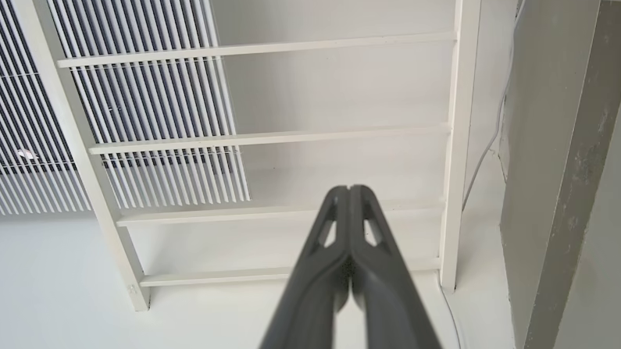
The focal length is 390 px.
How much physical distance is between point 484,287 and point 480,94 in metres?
0.519

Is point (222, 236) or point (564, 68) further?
point (222, 236)

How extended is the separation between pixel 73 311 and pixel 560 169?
4.171ft

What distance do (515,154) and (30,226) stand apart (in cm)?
140.1

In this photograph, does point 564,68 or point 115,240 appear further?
point 115,240

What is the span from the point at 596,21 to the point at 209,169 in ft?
2.694

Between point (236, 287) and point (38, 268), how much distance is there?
1.963 ft

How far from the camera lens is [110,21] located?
787 mm

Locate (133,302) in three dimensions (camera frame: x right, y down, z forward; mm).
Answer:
(-473, 346, 1071)

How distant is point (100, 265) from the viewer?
1.134 meters

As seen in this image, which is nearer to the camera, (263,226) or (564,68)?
(564,68)

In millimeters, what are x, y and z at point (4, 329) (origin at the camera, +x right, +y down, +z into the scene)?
(-856, 434, 1106)

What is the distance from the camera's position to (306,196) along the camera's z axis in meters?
1.106

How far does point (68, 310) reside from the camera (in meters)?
1.101

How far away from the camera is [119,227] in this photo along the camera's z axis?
3.187ft

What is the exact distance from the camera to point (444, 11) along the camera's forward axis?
0.906 meters

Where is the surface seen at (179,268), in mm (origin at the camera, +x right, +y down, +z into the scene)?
(-355, 257, 1086)

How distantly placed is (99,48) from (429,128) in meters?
0.719

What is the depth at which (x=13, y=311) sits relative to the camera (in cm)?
111.9

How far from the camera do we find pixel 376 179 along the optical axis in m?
1.107

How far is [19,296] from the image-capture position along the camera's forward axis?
3.709 feet
